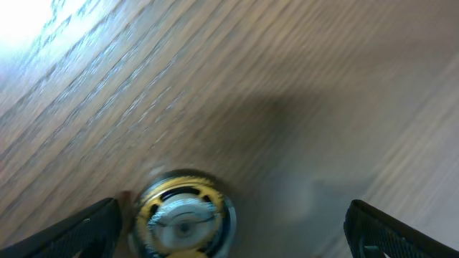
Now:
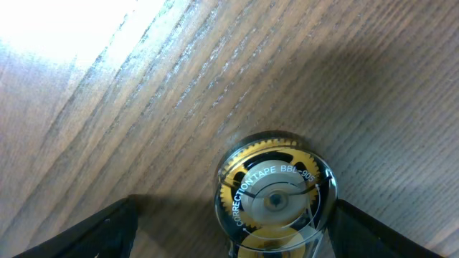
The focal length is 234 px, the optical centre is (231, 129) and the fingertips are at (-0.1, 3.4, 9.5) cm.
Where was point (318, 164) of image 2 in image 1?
[221, 196]
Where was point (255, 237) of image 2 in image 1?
out of view
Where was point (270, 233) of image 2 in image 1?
[180, 256]
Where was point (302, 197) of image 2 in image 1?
[207, 224]
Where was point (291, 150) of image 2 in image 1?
[199, 185]
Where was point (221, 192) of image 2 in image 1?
[137, 223]
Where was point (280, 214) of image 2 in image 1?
[188, 240]
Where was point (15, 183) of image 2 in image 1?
out of view
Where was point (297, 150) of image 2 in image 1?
[204, 185]
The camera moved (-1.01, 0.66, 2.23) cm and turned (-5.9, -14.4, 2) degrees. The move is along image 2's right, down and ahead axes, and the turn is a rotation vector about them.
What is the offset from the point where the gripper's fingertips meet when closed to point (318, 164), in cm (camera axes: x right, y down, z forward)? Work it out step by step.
Match in image 1: (221, 196)
Lens distortion: small
Without the rotation = (221, 196) rotated by (5.9, 14.4, -2) degrees = (282, 171)
Disparity in x = 282 - 318 = -36 px
Pixels from centre = 282 - 231 = 51 px
Depth = (focal length × move right - pixels from centre × move ahead) / disparity = (234 × (-1.01) - 51 × 2.23) / (-36) = (-236.34 - 113.73) / (-36) = -350.07 / (-36) = 9.7 cm
Right of the camera = (x - centre x) × depth / focal length = (318 - 231) × 9.7 / 234 = 3.6 cm
Down from the camera = (y - centre y) × depth / focal length = (164 - 129) × 9.7 / 234 = 1.5 cm
From the fingertips = (right, down, depth) - fingertips = (3.6, 1.5, 9.7) - (-0.1, 3.4, 9.5) = (3.7, -1.9, 0.2) cm
If I closed now, would that point be between the fingertips? maybe
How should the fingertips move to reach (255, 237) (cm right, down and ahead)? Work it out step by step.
Match in image 1: out of view, so can't triangulate
Estimated depth ≈ 9.7 cm
Right of the camera = (x - centre x) × depth / focal length = (255 - 231) × 9.7 / 234 = 1.0 cm
Down from the camera = (y - centre y) × depth / focal length = (237 - 129) × 9.7 / 234 = 4.5 cm
From the fingertips = (right, down, depth) - fingertips = (1.0, 4.5, 9.7) - (-0.1, 3.4, 9.5) = (1.1, 1.1, 0.2) cm
If I closed now, would that point be between the fingertips? maybe
